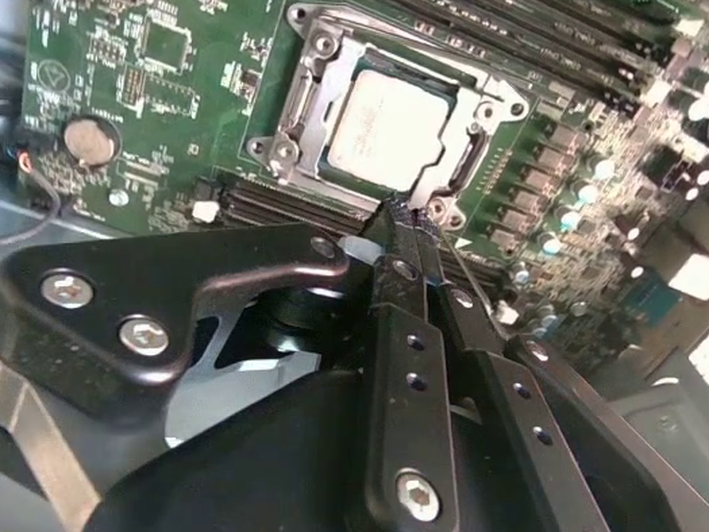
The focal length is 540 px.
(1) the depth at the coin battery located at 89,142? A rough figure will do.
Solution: 9 inches
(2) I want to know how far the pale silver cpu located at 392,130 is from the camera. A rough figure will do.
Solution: 9 inches
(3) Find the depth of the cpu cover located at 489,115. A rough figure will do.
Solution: 8 inches
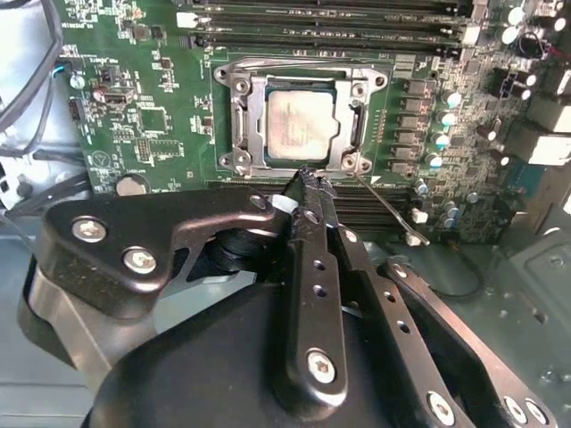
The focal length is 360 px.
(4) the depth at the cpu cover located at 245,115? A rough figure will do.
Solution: 9 inches
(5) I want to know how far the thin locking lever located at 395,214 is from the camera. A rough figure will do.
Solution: 10 inches
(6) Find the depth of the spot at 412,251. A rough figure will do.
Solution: 11 inches
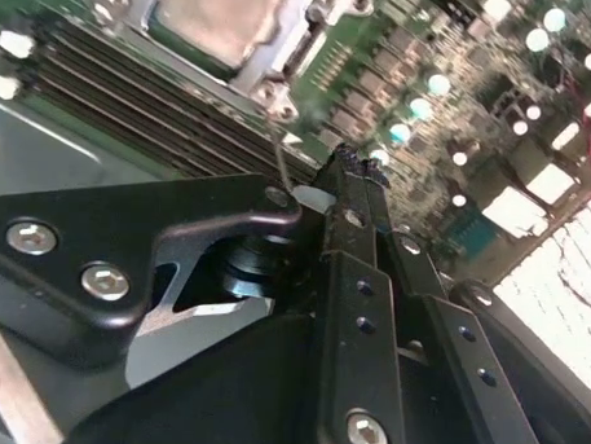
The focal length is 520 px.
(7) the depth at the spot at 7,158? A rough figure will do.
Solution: 8 inches
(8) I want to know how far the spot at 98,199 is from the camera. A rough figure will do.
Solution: 3 inches
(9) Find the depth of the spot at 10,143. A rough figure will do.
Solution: 9 inches
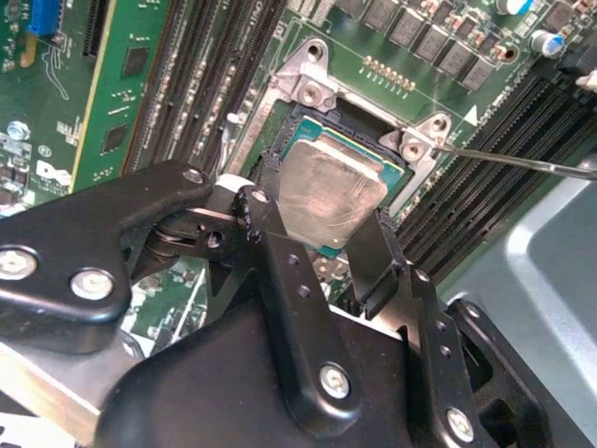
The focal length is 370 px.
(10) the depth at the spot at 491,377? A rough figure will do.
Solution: 4 inches
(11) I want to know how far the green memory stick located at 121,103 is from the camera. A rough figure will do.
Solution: 5 inches
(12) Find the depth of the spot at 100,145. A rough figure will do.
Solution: 5 inches
